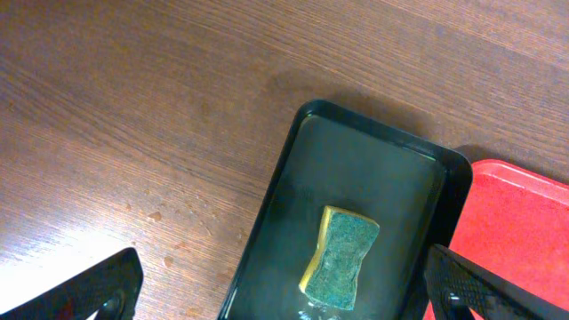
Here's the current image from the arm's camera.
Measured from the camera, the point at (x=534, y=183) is 0.318 m away.
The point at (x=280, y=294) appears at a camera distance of 0.313 m.
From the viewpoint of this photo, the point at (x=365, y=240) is 0.297 m away.
